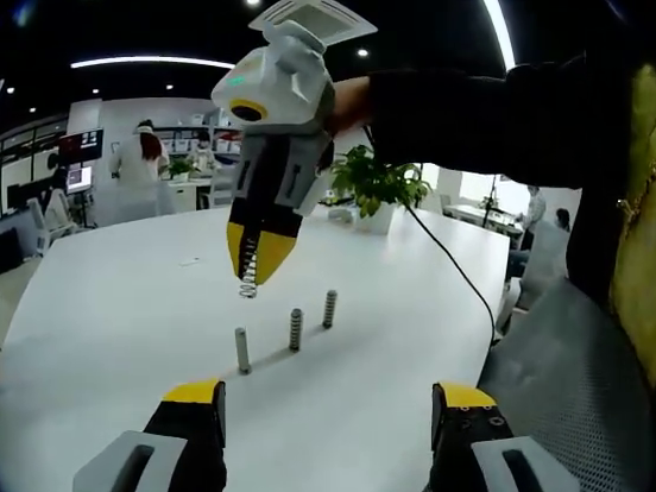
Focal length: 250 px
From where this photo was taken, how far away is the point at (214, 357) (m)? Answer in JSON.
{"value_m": 0.264}
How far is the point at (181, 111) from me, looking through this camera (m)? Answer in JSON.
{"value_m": 4.227}
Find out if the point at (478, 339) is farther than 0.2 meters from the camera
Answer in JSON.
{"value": true}
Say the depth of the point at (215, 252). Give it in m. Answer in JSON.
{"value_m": 0.593}
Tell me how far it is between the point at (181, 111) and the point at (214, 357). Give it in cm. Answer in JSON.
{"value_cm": 590.1}
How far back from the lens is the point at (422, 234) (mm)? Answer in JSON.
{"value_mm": 1062}
